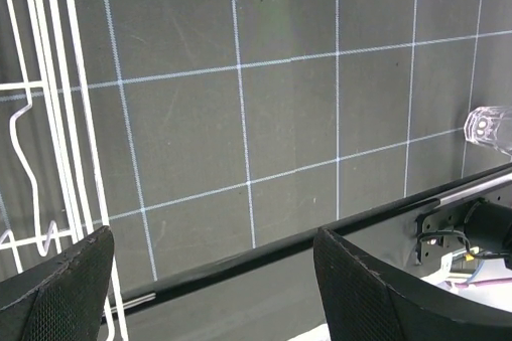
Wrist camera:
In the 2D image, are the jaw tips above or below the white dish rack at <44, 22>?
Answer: Below.
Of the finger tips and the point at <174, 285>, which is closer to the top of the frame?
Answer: The finger tips.
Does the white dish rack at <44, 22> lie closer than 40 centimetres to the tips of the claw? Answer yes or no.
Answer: Yes.
